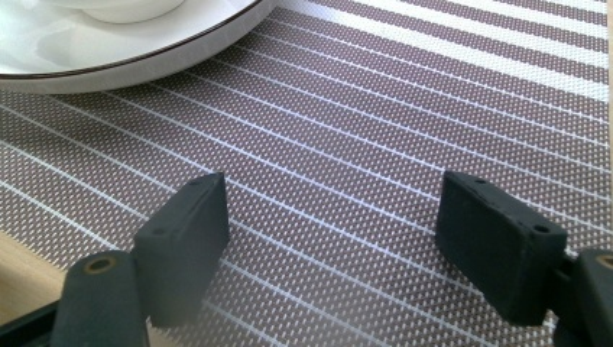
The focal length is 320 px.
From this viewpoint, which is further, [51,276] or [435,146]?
[435,146]

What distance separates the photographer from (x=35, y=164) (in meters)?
0.119

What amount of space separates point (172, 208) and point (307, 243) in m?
0.050

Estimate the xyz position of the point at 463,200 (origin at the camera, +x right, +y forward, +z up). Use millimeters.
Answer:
(40, 79, -7)

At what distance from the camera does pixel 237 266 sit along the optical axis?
9.9 cm

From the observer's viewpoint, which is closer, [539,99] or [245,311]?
[245,311]

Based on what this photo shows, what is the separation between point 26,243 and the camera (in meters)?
0.103

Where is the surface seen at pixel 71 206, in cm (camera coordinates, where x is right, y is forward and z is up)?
(-8.3, 11.0, -1.2)

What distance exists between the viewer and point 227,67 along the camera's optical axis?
0.476 ft

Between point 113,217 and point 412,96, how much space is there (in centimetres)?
12.6

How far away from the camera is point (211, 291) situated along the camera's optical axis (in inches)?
3.77

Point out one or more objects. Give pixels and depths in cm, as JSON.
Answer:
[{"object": "mat", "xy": [362, 109], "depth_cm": 13.2}]

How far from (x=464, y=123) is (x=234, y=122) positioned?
9.4 cm

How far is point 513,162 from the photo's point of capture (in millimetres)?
118

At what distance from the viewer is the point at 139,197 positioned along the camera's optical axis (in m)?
0.112

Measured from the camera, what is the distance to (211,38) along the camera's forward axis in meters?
0.112

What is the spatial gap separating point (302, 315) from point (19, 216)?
0.340ft
